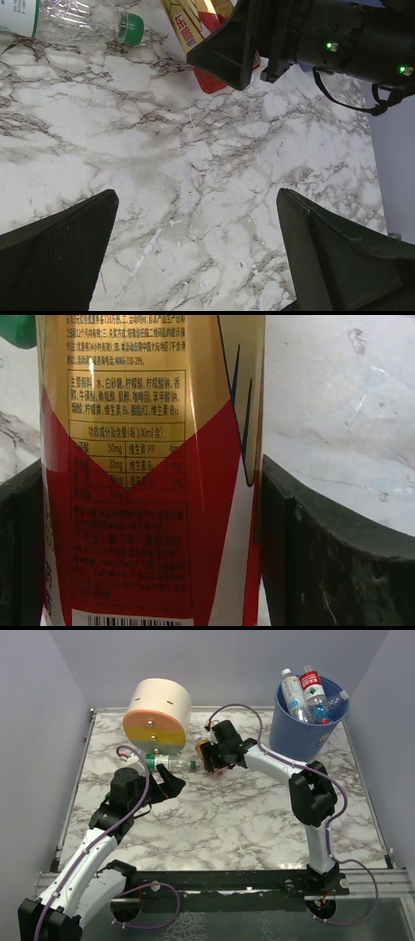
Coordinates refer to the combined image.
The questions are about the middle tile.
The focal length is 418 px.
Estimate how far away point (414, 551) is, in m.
0.062
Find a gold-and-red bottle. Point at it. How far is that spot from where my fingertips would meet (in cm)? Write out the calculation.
Where the fingertips would meet: at (154, 461), depth ≈ 14.9 cm
Gold-and-red bottle: at (147, 369), depth ≈ 9.5 cm
Forward = object depth - fingertip depth = 9.5 - 14.9 = -5.4 cm
Right of the fingertips ≈ 0.1 cm
Down from the fingertips ≈ -2.8 cm
Straight-line distance = √(forward² + right² + down²) = √((-5.4)² + 0.1² + (-2.8)²) = 6.1 cm
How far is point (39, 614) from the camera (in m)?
0.117
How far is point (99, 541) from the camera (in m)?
0.102
